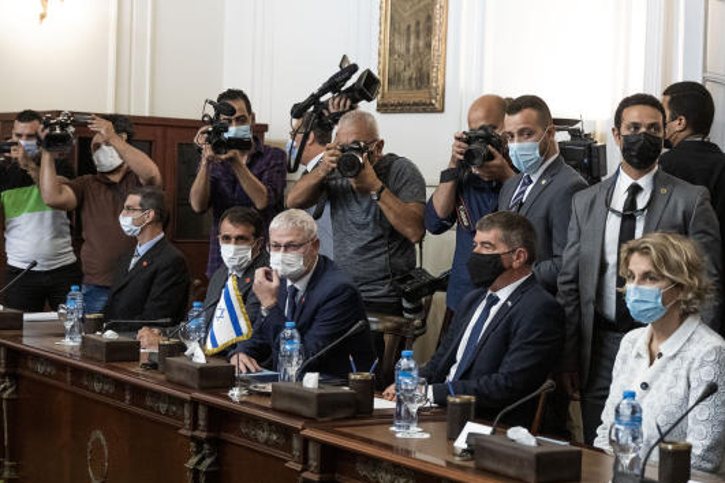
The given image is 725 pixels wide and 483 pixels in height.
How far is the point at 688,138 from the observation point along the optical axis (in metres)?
4.58

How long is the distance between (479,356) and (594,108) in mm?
2447

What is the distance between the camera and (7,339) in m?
5.43

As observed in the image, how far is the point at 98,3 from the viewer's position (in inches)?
351

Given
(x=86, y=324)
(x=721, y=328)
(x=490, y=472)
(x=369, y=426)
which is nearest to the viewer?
(x=490, y=472)

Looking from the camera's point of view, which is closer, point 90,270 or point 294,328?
point 294,328

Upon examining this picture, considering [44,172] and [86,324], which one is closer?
[86,324]

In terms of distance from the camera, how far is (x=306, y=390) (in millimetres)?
3726

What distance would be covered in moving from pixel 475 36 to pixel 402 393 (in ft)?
12.5

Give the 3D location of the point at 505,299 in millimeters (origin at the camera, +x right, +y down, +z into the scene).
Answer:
(447, 181, 4092)

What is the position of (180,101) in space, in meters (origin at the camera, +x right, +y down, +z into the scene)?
(-1.24, -0.96, 9.13)

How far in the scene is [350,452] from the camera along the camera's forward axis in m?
3.51

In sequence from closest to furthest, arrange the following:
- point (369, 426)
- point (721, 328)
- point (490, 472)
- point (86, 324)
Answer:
point (490, 472)
point (369, 426)
point (721, 328)
point (86, 324)

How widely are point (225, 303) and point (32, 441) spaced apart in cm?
118

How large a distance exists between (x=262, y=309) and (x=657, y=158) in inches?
60.7

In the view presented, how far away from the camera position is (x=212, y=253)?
617 centimetres

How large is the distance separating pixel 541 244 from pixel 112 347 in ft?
5.20

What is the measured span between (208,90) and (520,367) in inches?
223

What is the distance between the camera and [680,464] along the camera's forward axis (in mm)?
2732

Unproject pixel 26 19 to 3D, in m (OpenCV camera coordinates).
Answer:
(-2.16, -1.43, 8.69)

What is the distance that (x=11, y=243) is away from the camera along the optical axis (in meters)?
6.71

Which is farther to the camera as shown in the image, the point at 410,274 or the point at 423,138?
the point at 423,138

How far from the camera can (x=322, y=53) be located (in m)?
8.39
